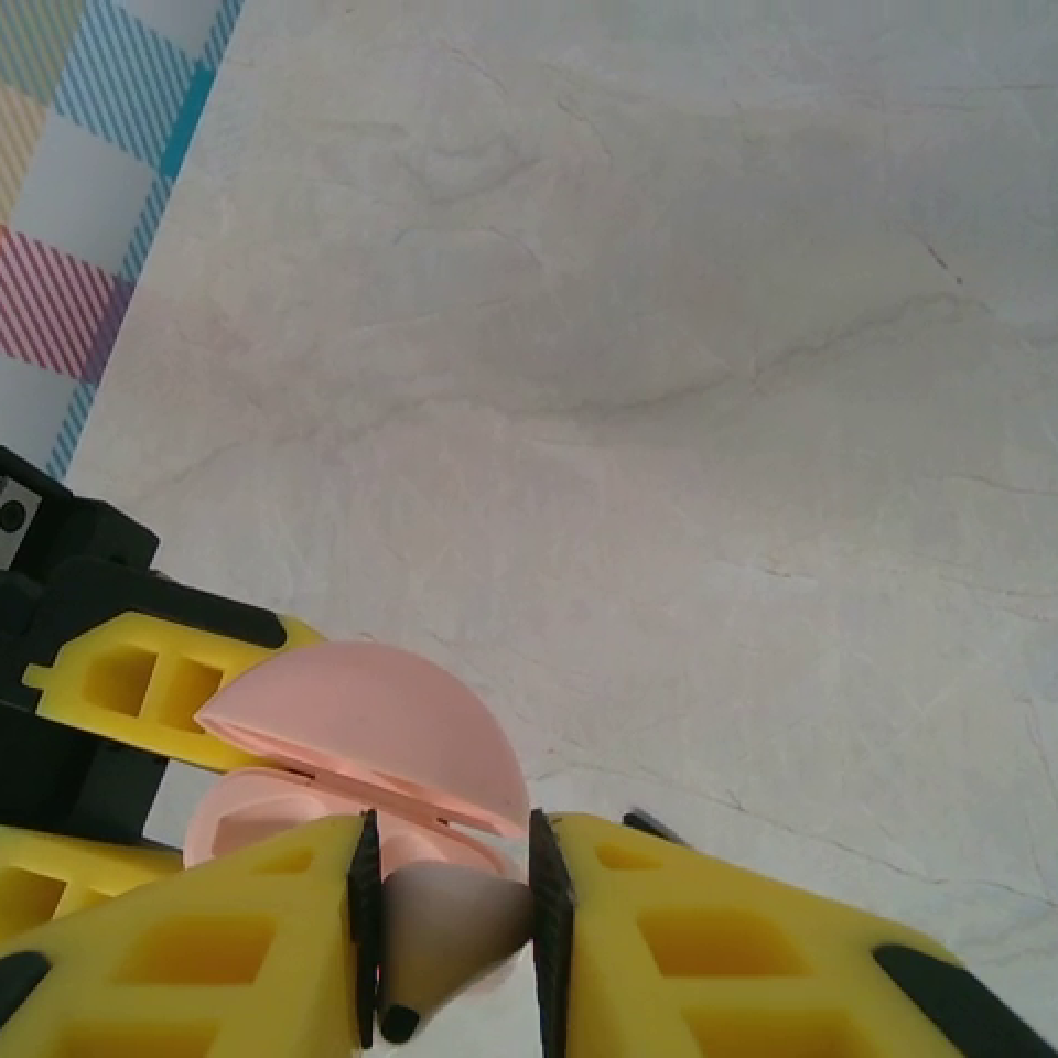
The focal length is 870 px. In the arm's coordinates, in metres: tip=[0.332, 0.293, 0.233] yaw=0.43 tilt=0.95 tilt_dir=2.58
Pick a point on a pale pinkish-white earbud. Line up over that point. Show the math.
Pale pinkish-white earbud: at (452, 915)
Spot straight below the gripper: (455, 858)
Error right in the image ≈ 0.002 m
Error up in the image ≈ -0.005 m
Image right, in the arm's axes = (cos(yaw), sin(yaw)) = (cos(0.43), sin(0.43)) = (0.909, 0.417)
Image up, in the arm's axes = (-sin(yaw), cos(yaw)) = (-0.417, 0.909)
Move = error right * image right + error up * image up = 0.002 * (0.909, 0.417) + (-0.005) * (-0.417, 0.909) = (0.004, -0.004) m
Goal = tip + move = (0.332, 0.293) + (0.004, -0.004) = (0.336, 0.289) m
Distance to move = sqrt(0.004^2 + (-0.004)^2) = 0.006 m
Lined up already (within 0.02 m)? 0.006 < 0.02, so yes
